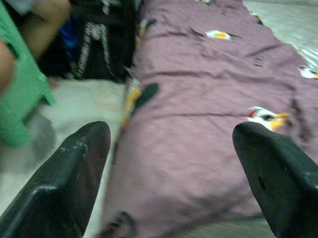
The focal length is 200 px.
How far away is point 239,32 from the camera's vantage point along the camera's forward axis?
0.80 metres

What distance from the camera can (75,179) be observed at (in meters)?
0.06

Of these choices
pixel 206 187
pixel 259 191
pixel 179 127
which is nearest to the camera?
pixel 259 191

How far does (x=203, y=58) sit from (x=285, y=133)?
1.039 feet

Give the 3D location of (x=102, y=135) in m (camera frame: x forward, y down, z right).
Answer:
(0.092, 0.008, -0.027)

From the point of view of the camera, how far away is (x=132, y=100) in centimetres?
53.9

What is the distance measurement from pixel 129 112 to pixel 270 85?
0.35 m

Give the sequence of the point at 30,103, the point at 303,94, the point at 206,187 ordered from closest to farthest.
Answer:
the point at 206,187 → the point at 303,94 → the point at 30,103

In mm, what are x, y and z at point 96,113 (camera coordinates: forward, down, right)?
(1012, -25, -324)

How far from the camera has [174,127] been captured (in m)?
0.37

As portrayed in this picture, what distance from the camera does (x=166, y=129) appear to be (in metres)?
0.37

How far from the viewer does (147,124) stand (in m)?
0.39

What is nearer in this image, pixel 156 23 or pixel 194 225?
pixel 194 225

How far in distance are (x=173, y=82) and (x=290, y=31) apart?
79.1cm

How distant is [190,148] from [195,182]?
69 millimetres

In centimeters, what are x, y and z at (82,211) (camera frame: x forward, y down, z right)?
(6.9, 3.3, -2.7)

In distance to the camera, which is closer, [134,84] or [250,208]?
[250,208]

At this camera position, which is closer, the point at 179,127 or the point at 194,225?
the point at 194,225

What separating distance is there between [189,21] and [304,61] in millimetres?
451

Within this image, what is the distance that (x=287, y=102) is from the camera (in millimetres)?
451

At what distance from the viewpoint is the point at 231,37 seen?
0.73 metres

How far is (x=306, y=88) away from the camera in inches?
19.58

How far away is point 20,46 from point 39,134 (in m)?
0.38
